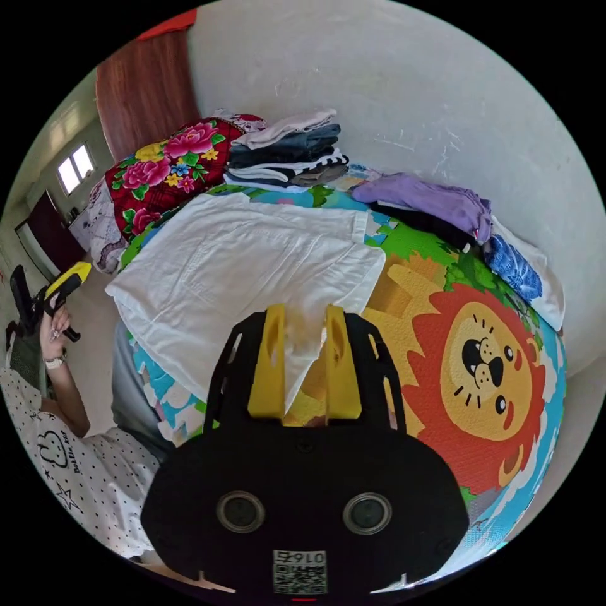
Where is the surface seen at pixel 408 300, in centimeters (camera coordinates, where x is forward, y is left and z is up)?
(24.8, -16.0, 1.2)

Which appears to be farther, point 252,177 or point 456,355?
point 252,177

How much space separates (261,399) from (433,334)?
25.0 centimetres

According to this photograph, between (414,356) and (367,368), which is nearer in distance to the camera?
(367,368)

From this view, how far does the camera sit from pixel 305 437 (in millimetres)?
47

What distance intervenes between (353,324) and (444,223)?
0.435 metres

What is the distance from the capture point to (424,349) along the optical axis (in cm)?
20.3

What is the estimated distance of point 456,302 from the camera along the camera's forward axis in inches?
9.50

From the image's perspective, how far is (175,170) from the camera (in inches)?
18.20

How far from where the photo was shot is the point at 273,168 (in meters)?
0.441

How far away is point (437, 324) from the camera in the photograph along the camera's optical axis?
8.69 inches

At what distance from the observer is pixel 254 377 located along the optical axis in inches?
2.75

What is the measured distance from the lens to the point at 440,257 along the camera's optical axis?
12.55 inches

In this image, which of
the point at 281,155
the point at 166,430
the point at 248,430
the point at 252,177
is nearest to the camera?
the point at 248,430

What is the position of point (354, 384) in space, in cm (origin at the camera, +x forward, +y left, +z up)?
(6.8, -2.0, -3.1)

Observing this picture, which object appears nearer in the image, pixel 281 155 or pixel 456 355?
pixel 456 355

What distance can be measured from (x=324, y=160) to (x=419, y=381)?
0.673 m

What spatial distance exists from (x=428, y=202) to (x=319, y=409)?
0.491m

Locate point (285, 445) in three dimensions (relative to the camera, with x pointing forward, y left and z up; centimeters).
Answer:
(4.5, 0.6, -4.2)

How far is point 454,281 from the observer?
0.896ft

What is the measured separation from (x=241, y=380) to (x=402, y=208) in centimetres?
49.3

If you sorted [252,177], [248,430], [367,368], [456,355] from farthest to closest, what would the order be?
[252,177] → [456,355] → [367,368] → [248,430]

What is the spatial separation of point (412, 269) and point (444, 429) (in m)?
0.266
